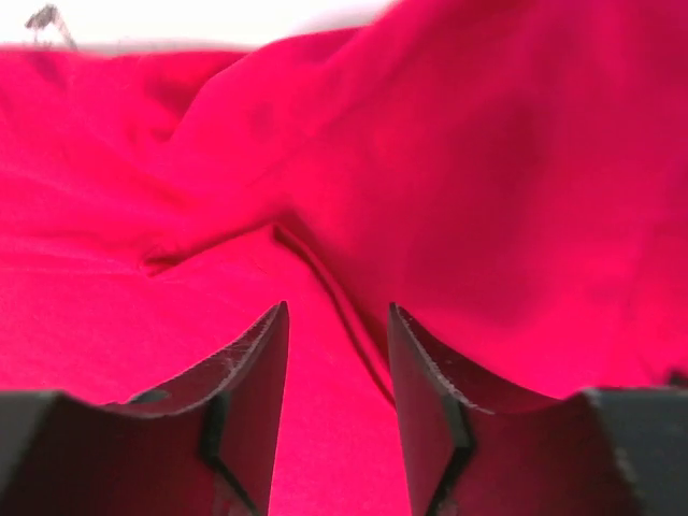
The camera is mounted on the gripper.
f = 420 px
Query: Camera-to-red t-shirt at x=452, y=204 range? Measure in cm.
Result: 13.7
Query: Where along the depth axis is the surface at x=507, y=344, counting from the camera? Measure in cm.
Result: 15.8
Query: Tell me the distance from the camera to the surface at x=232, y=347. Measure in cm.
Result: 10.4
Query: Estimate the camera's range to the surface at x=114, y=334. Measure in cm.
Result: 21.8
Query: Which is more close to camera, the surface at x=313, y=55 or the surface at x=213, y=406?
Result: surface at x=213, y=406
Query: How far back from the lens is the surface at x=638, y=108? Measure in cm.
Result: 11.1
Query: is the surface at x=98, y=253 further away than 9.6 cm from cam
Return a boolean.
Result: True
